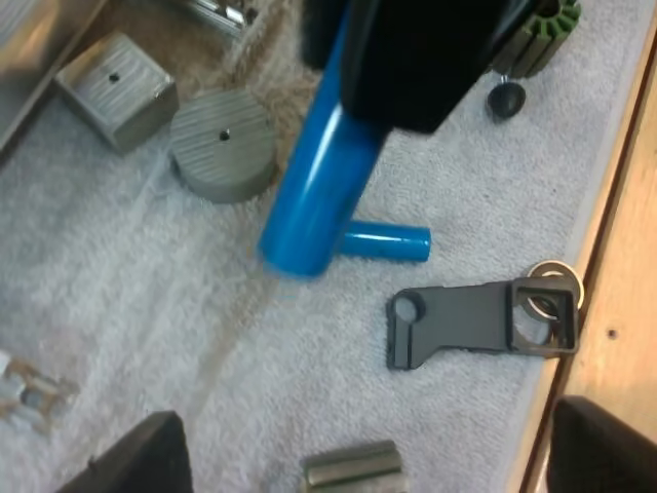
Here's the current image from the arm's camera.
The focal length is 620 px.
Input: The dark flat bracket at (479, 319) and the held cylinder at (319, 175): distance, in inches?
Output: 7.6
Input: the dark flat bracket at (479, 319) further from lens than the held cylinder at (319, 175)
True or false?
Output: True.
Input: Check if point (417, 106) is closer to camera than point (34, 257). True or false?
Output: True.
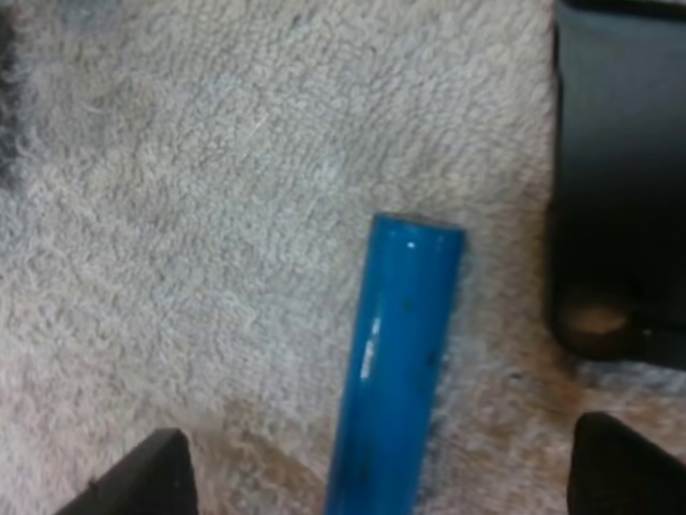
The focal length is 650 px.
Input: The blue cylinder at (399, 354) and point (516, 332): distance, in inches?
Output: 1.0
Input: point (74, 369) further from lens than the blue cylinder at (399, 354)
True or false?
Output: True.
Input: Check if point (417, 138) is closer to camera than point (642, 441). True or false?
Output: False.
